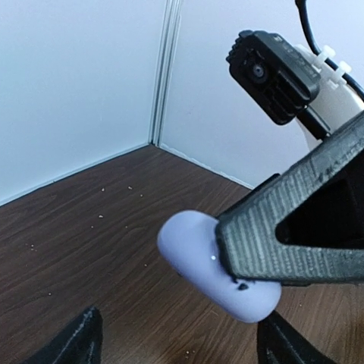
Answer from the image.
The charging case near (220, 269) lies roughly 0.05 metres from the fingertips.
